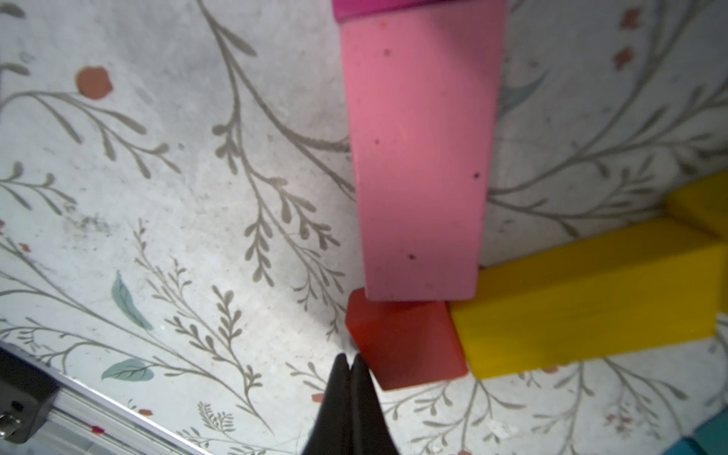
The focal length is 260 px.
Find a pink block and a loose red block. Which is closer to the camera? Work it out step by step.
Pink block: pixel (421, 158), depth ≈ 5.3 cm
Loose red block: pixel (406, 342), depth ≈ 7.3 cm
Comparison: 5.3 < 7.3
Closer: pink block
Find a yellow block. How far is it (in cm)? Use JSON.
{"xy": [582, 308], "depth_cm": 6.4}
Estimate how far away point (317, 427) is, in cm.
6.3
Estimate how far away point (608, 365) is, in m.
0.09
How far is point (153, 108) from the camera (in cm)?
6.9
